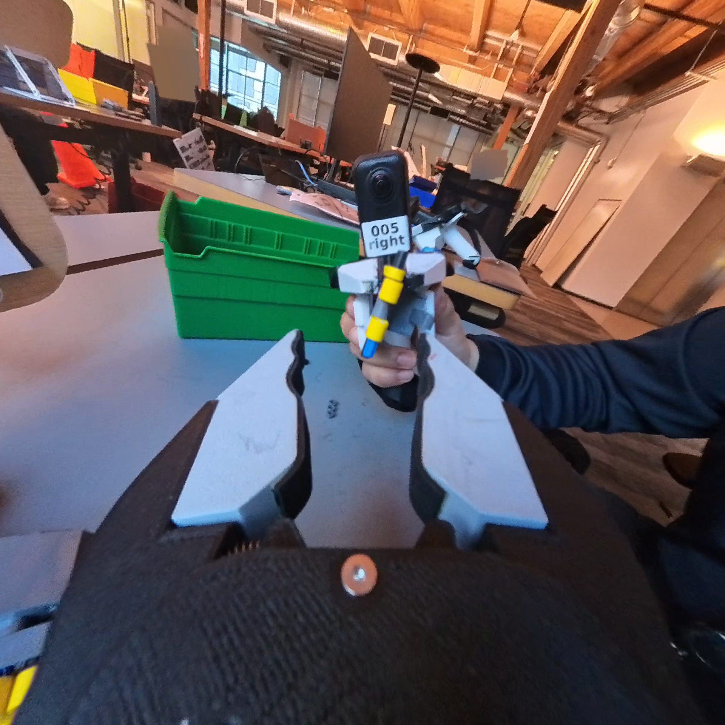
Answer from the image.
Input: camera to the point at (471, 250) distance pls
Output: Looks like 64.9 centimeters.
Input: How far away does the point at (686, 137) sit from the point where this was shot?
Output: Around 407.1 centimeters.
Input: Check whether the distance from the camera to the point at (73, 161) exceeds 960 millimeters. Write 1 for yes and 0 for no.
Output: 1
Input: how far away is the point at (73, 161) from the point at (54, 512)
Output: Roughly 331.5 centimeters.
